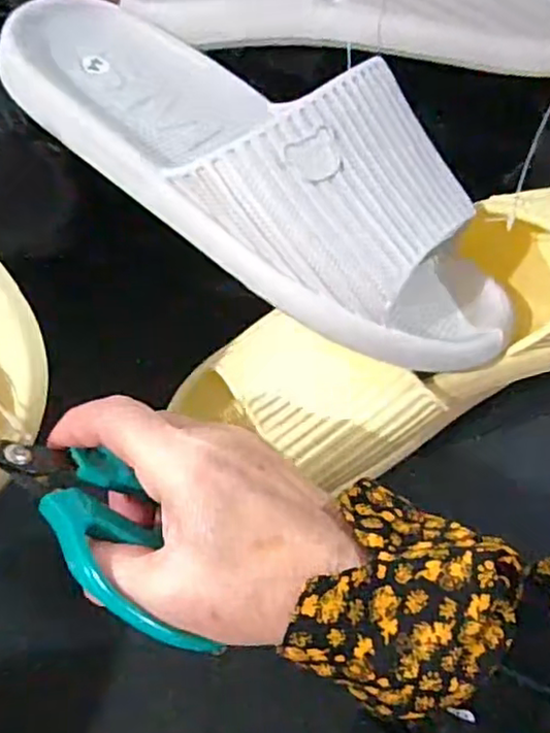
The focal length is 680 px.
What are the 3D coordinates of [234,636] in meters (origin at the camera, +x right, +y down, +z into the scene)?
(-0.014, 0.091, 0.221)

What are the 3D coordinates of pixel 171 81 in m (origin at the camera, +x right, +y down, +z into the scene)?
(-0.051, -0.140, 0.357)

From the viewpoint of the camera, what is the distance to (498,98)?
374 millimetres

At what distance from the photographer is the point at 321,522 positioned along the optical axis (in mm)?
234

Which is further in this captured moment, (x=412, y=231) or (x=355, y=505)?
(x=412, y=231)

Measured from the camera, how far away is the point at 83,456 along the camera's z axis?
264 mm

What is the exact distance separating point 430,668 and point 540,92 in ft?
0.967

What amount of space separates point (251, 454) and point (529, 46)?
25.5 cm

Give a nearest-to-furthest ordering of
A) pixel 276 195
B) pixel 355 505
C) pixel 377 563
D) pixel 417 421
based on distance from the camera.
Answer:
pixel 377 563 < pixel 355 505 < pixel 276 195 < pixel 417 421

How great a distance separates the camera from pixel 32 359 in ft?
0.867

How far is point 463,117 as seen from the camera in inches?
15.12

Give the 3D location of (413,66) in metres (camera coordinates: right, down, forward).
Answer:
(0.072, -0.155, 0.376)

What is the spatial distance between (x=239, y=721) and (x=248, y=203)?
224mm

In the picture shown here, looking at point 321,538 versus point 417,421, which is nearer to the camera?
point 321,538

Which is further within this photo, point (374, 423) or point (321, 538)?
point (374, 423)

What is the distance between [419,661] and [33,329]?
185mm

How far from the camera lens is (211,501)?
22.0 centimetres

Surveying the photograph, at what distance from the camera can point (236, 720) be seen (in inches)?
11.34

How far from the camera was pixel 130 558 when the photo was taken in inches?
9.15

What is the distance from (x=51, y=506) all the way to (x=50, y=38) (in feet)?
0.764

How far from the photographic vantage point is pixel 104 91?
13.53 inches

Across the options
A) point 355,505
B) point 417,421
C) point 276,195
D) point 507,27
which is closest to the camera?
point 355,505

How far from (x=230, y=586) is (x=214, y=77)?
26.3 cm
